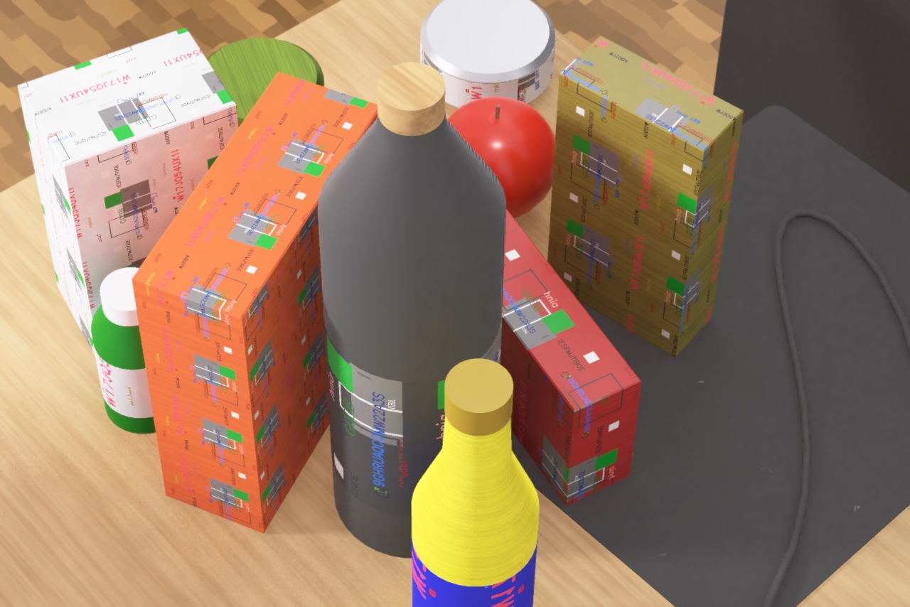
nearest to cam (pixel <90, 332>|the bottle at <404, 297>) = bottle at <404, 297>
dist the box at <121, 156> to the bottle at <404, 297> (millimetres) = 214
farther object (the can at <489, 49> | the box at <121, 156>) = can
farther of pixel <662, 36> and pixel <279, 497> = pixel <662, 36>
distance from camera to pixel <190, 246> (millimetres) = 1085
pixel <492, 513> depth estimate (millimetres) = 1015
